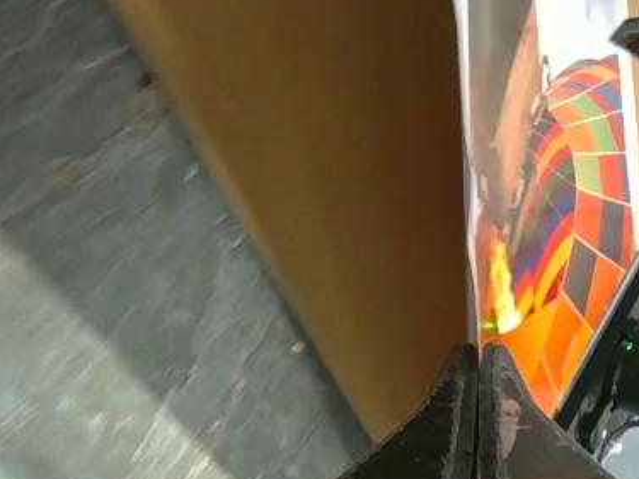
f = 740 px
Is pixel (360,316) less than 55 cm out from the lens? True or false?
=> true
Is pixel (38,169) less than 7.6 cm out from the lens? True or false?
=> false
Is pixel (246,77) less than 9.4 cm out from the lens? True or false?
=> false
